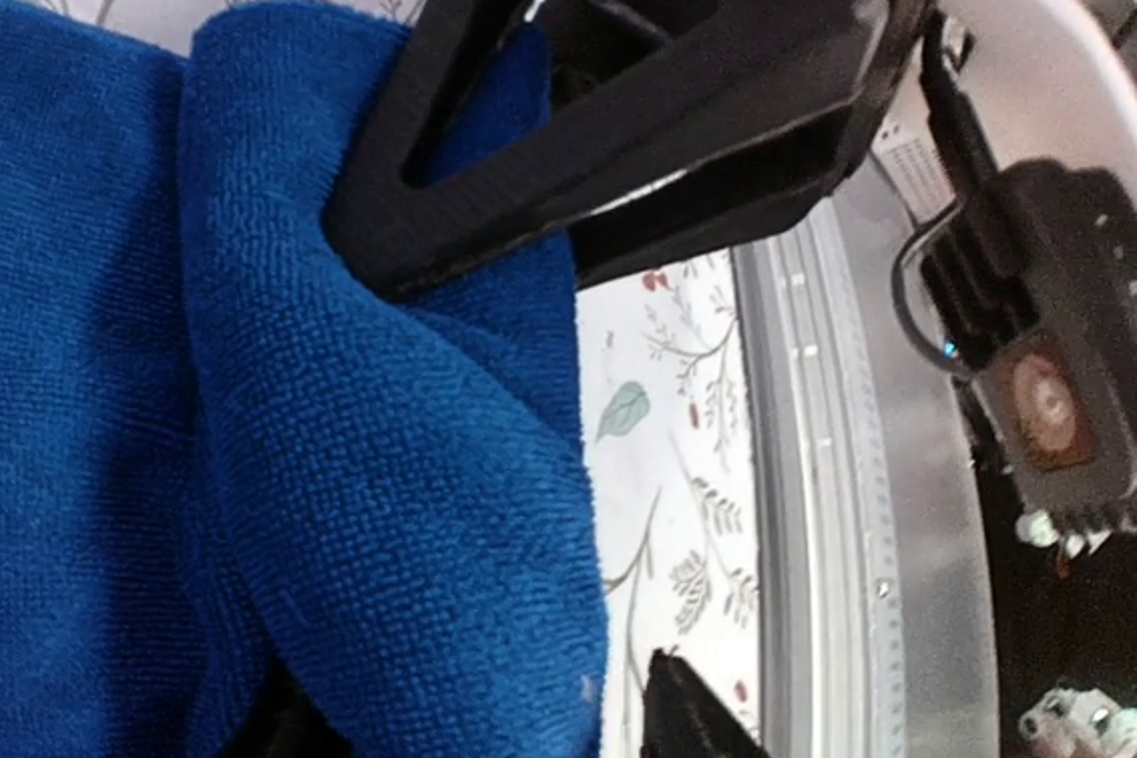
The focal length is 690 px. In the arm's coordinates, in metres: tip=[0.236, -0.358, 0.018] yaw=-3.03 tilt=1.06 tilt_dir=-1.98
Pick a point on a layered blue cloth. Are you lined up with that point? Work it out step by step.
Layered blue cloth: at (161, 461)
Where the gripper would land, going straight down: (428, 681)
Error right in the image ≈ -0.047 m
Error up in the image ≈ 0.029 m
Image right, in the arm's axes = (cos(yaw), sin(yaw)) = (cos(-3.03), sin(-3.03)) = (-0.994, -0.111)
Image up, in the arm's axes = (-sin(yaw), cos(yaw)) = (0.111, -0.994)
Move = error right × image right + error up × image up = -0.047 × (-0.994, -0.111) + 0.029 × (0.111, -0.994) = (0.050, -0.024) m
Target = tip + move = (0.236, -0.358) + (0.050, -0.024) = (0.286, -0.382) m
Distance to move = √(0.050² + (-0.024)²) = 0.055 m
Lined up (within 0.02 m)? 0.055 ≥ 0.02, so no
